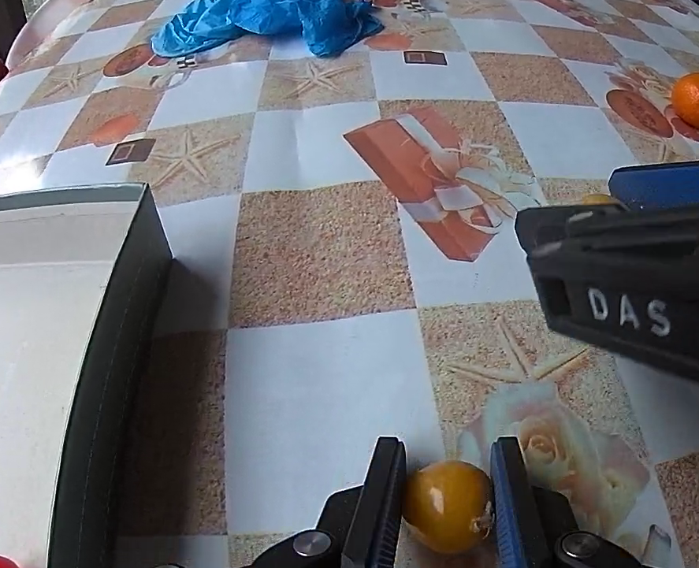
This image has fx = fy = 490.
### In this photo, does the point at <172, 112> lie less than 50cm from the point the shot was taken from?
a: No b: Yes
b

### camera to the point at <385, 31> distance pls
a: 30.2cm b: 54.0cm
a

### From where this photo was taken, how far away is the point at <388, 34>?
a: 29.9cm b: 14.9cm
a

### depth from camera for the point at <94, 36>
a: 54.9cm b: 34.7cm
b

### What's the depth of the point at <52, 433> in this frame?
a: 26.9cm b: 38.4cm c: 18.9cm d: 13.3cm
d

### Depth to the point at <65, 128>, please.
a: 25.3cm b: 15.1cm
a

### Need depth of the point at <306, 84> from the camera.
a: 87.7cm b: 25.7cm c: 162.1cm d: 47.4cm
b

